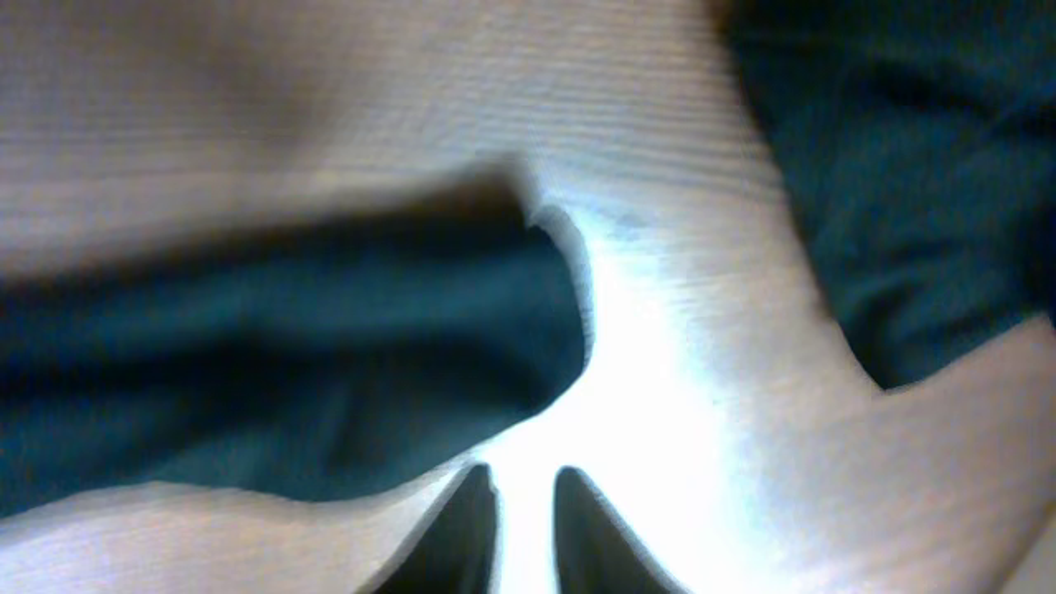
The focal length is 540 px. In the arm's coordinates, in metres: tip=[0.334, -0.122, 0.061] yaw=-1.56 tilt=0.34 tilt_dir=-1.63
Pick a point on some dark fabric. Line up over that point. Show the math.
Dark fabric: pixel (291, 370)
Going straight down, the gripper lands at: (452, 337)
Error right in the image ~ -0.041 m
Error up in the image ~ -0.004 m
Image right, in the arm's axes = (cos(yaw), sin(yaw)) = (cos(-1.56), sin(-1.56)) = (0.011, -1.000)
Image up, in the arm's axes = (-sin(yaw), cos(yaw)) = (1.000, 0.011)
Move = error right * image right + error up * image up = -0.041 * (0.011, -1.000) + (-0.004) * (1.000, 0.011) = (-0.004, 0.041) m
New position = tip + move = (0.334, -0.122) + (-0.004, 0.041) = (0.330, -0.081) m
Distance to move = sqrt((-0.004)**2 + 0.041**2) = 0.041 m
Lined up before moving (within 0.02 m)? 0.041 >= 0.02, so no
